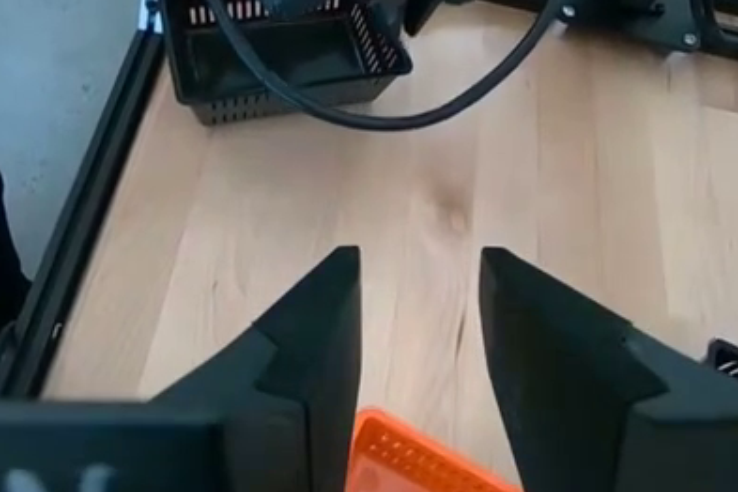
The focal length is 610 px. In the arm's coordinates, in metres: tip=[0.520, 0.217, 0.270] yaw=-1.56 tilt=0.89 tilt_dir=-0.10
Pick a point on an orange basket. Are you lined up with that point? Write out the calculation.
Orange basket: pixel (412, 477)
Spot straight below the gripper: (304, 449)
Error right in the picture: about 0.058 m
Error up in the picture: about -0.015 m
Picture right, in the arm's axes = (cos(yaw), sin(yaw)) = (cos(-1.56), sin(-1.56)) = (0.011, -1.000)
Picture up, in the arm's axes = (-sin(yaw), cos(yaw)) = (1.000, 0.011)
Move = error right * picture right + error up * picture up = 0.058 * (0.011, -1.000) + (-0.015) * (1.000, 0.011) = (-0.014, -0.058) m
Goal = tip + move = (0.520, 0.217) + (-0.014, -0.058) = (0.506, 0.159) m
Length of the move = sqrt((-0.014)^2 + (-0.058)^2) = 0.060 m
Lined up (within 0.02 m)? 0.060 >= 0.02, so no
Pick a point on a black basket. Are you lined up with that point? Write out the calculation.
Black basket: pixel (327, 51)
Spot straight below the gripper: (304, 449)
Error right in the picture: about 0.006 m
Error up in the picture: about 0.280 m
Picture right, in the arm's axes = (cos(yaw), sin(yaw)) = (cos(-1.56), sin(-1.56)) = (0.011, -1.000)
Picture up, in the arm's axes = (-sin(yaw), cos(yaw)) = (1.000, 0.011)
Move = error right * picture right + error up * picture up = 0.006 * (0.011, -1.000) + 0.280 * (1.000, 0.011) = (0.280, -0.003) m
Goal = tip + move = (0.520, 0.217) + (0.280, -0.003) = (0.800, 0.214) m
Length of the move = sqrt(0.280^2 + (-0.003)^2) = 0.280 m
Lined up (within 0.02 m)? 0.280 >= 0.02, so no
